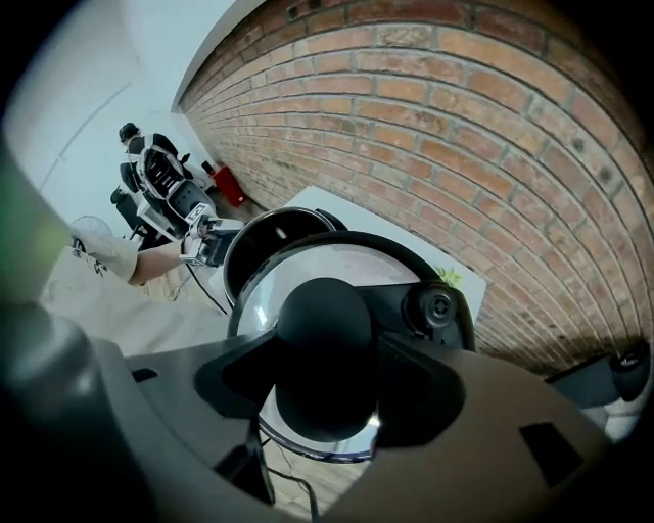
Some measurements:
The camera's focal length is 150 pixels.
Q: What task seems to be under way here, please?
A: Moving a glass lid by a pot.
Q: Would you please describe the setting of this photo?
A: It is an indoor space with a brick wall and a white table.
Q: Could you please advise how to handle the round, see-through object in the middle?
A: Grip firmly and avoid knocking it.
Q: What distance separates the surface at 373,202 from the camera? Use mm. A rough figure will do. Spell it out.
A: Five hundred twenty-six millimetres
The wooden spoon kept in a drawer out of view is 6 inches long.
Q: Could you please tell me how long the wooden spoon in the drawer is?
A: The wooden spoon is 6 inches long.
Q: Distance of the surface at 470,242 from the lens? Use mm. A rough figure will do. Spell it out.
A: Three hundred fifty millimetres
